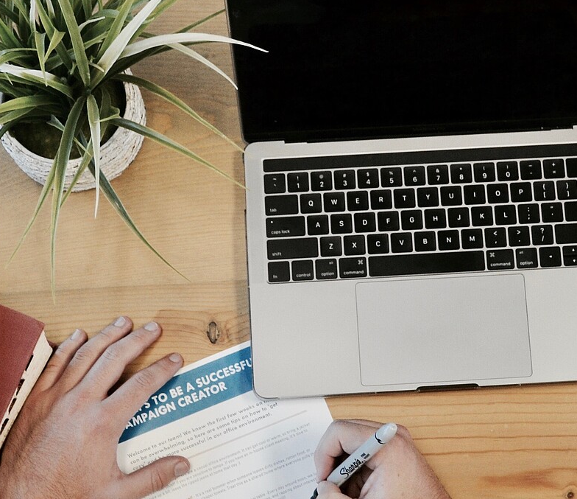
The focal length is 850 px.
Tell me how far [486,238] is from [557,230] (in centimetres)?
7

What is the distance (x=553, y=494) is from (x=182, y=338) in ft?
1.38

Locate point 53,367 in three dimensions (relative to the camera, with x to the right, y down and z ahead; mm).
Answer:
(-258, 129, 915)

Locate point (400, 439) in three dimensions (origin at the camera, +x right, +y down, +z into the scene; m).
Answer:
(0.11, 0.19, 0.86)

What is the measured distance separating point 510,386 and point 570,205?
202mm

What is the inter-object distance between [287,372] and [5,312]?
0.99 feet

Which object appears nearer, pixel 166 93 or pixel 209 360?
pixel 166 93

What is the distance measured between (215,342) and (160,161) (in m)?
0.22

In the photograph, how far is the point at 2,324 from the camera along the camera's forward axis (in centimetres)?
87

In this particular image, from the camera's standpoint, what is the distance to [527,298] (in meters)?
0.91

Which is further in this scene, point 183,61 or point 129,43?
point 183,61

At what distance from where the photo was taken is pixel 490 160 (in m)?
0.93

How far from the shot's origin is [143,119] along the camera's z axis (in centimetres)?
90

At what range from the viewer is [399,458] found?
0.85m

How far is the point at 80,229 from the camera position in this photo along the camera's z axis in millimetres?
940

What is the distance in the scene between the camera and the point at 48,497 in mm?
852

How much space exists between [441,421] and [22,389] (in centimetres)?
45

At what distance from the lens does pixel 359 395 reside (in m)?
0.90

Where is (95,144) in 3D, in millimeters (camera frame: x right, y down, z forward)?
(-163, -88, 709)

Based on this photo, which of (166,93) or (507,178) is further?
(507,178)

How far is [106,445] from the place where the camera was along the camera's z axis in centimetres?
88
